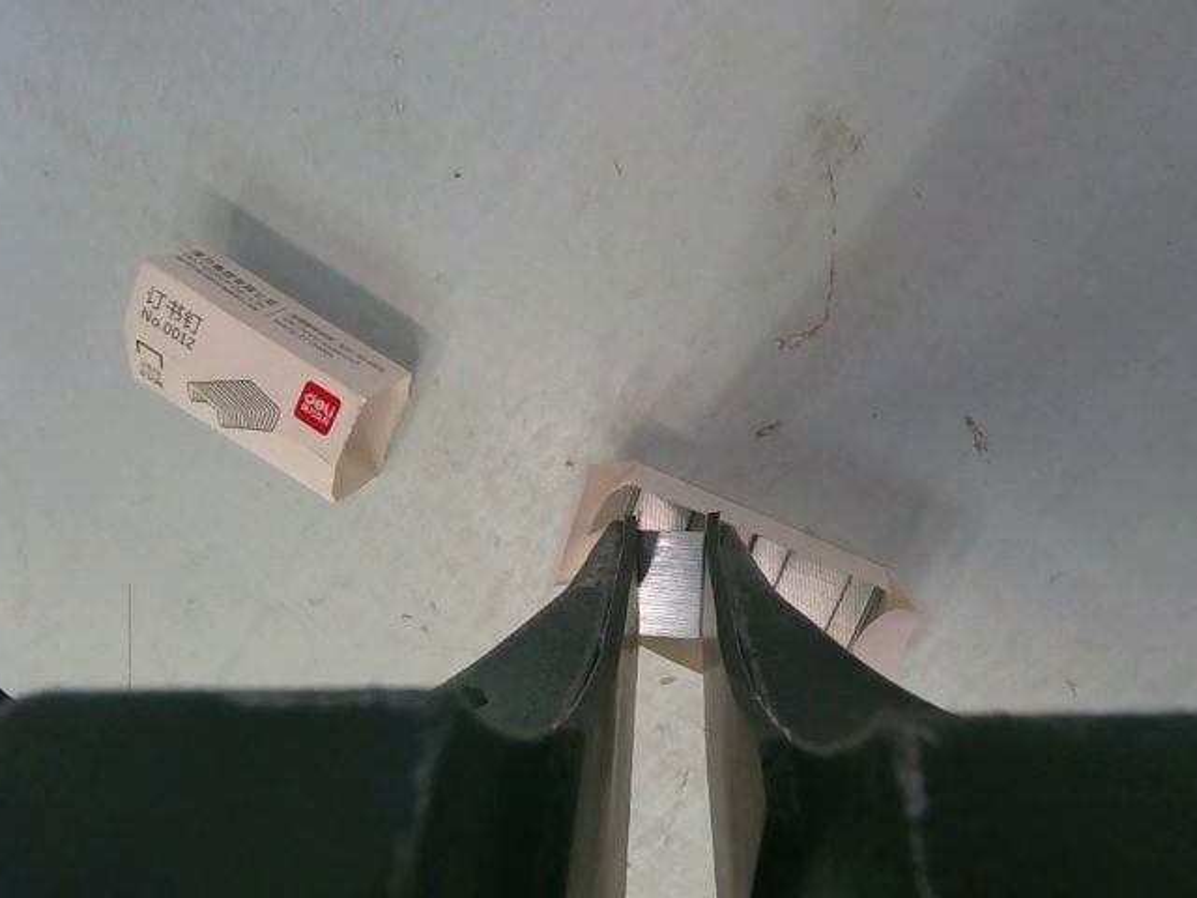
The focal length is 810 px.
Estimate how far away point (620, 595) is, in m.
0.105
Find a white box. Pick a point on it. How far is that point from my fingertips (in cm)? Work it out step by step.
Where the fingertips would meet: pixel (671, 541), depth ≈ 14.9 cm
White box: pixel (240, 356), depth ≈ 15.8 cm
Ahead = object depth − fingertip depth = 15.8 − 14.9 = 0.9 cm
Right of the fingertips ≈ -8.5 cm
Down from the fingertips ≈ -3.5 cm
Distance = √(ahead² + right² + down²) = √(0.9² + (-8.5)² + (-3.5)²) = 9.2 cm
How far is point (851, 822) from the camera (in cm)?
4.3
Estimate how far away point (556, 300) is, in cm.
15.8
